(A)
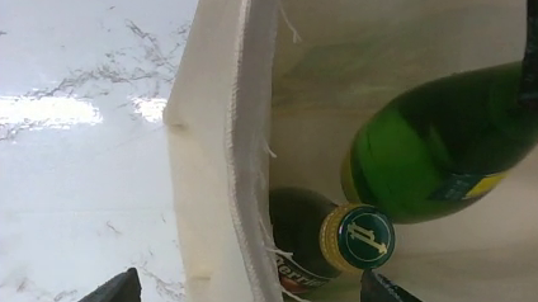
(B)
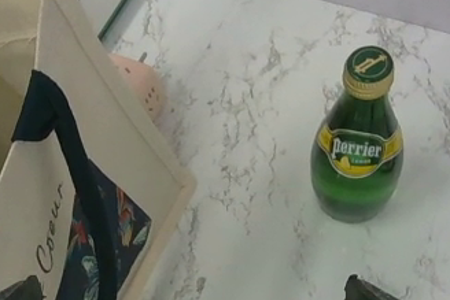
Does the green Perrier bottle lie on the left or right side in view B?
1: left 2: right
2

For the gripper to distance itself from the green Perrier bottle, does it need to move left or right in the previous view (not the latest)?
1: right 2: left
2

